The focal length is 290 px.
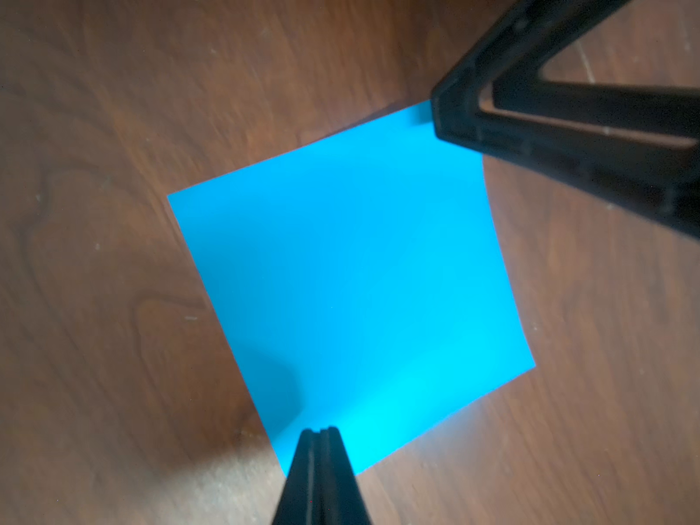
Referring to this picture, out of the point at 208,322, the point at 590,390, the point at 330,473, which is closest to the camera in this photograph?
the point at 330,473

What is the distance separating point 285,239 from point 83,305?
0.066m

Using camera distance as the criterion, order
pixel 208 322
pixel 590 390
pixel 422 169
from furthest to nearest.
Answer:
pixel 590 390 > pixel 422 169 > pixel 208 322

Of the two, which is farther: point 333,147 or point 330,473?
point 333,147

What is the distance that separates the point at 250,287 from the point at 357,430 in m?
0.067

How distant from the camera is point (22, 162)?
7.7cm

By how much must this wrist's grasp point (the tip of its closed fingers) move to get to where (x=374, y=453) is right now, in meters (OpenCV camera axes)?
(0.019, 0.019, 0.025)

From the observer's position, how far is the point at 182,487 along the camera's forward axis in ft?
0.307

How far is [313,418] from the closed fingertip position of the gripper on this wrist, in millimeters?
16

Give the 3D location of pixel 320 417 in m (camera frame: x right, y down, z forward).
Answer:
(-0.012, 0.055, 0.109)

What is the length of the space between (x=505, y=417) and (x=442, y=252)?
0.079 meters

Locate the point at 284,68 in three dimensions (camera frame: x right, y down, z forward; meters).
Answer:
(-0.023, -0.063, 0.102)

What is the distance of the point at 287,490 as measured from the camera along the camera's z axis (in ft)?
0.219

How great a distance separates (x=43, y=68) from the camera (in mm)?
78

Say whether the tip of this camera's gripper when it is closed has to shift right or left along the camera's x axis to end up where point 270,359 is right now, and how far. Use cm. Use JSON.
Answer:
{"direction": "left", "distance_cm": 2.0}

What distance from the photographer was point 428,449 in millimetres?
127

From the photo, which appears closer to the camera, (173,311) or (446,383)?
(173,311)

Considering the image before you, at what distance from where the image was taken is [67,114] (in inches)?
3.16

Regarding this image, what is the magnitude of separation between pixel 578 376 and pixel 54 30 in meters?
0.241

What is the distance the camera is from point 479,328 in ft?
0.438

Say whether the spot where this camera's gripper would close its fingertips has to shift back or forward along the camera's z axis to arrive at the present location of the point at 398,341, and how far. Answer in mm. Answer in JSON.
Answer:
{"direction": "forward", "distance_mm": 26}

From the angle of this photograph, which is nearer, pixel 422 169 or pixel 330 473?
pixel 330 473

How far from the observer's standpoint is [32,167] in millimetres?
78

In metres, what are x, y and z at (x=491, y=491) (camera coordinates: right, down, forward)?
(0.064, 0.099, 0.140)

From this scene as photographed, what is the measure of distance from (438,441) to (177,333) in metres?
0.113

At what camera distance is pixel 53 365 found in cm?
8.1

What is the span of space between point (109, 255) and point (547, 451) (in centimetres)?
20.3
